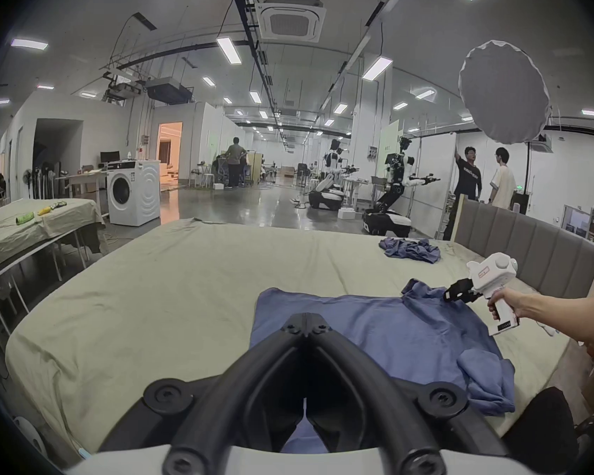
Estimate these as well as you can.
camera to the point at column 445, row 243 distance pls
Answer in centimeters. Roughly is fine. Spell it out. One hundred seventeen centimetres
What's the depth to the point at column 147, row 170 (centimeters)? Roughly is fine. Spell it out. Two hundred three centimetres
what depth is the point at column 425, row 89 at
Answer in centimeters. Roughly is fine. Spell it out. Five hundred thirty-four centimetres
Give me the range from the camera to the point at column 435, row 232. Answer in centimeters. Roughly is fine. Spell it out. Two hundred sixty-seven centimetres
1200 centimetres — is the point at column 360, row 119 closer than that to the camera? Yes
